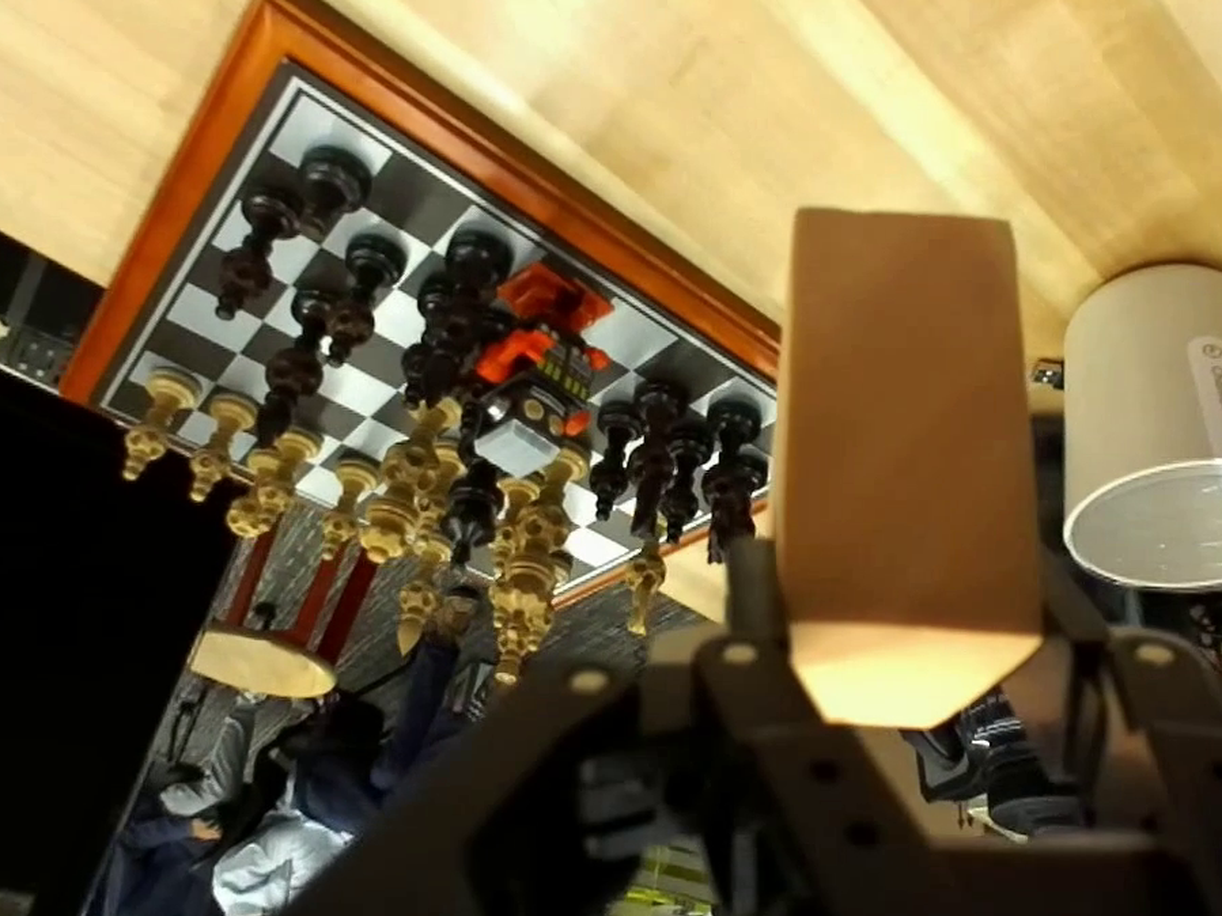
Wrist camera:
At its longest, the orange triangular block measures roughly 87 millimeters.
For the orange triangular block, the width is 40 millimeters.
The camera's distance to the orange triangular block comes out to 156 millimeters.
The beige mug lies at roughly 421 millimeters from the camera.
